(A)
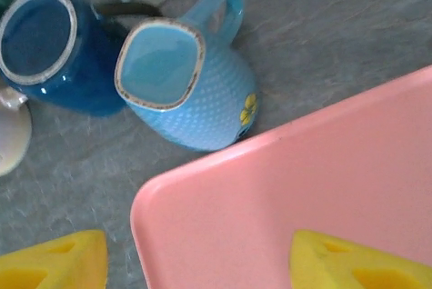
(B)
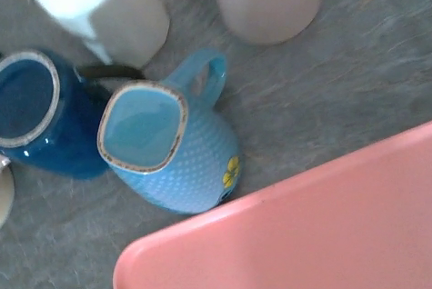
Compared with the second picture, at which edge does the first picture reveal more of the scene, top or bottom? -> bottom
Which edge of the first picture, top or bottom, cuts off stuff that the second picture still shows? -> top
